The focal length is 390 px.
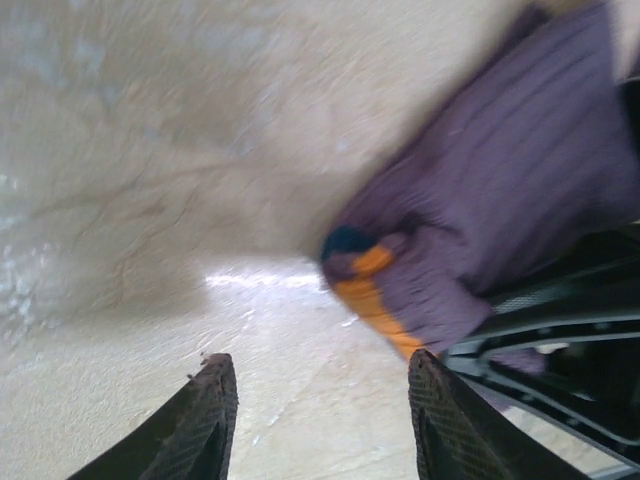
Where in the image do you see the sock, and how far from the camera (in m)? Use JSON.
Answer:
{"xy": [501, 199], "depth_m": 0.133}

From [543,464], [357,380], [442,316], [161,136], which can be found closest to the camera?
[543,464]

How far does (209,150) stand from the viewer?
100mm

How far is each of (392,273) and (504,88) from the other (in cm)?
6.9

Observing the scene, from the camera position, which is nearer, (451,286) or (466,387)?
(466,387)

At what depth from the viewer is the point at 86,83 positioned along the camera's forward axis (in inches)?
3.36

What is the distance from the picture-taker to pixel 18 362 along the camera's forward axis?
10.0 cm

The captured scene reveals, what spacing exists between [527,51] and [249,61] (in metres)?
0.086

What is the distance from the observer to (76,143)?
0.088 meters

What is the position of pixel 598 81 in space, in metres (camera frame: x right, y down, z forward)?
(0.094, -0.052, 0.128)

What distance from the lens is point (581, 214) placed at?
145 millimetres

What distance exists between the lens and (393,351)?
15.2 centimetres

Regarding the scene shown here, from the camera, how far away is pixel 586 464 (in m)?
0.258

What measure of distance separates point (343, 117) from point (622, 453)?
0.141 m

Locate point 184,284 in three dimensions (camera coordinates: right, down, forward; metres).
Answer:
(-0.037, 0.013, 0.110)

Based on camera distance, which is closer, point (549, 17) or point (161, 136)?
point (161, 136)

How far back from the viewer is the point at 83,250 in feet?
0.318

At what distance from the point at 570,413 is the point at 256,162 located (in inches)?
5.12
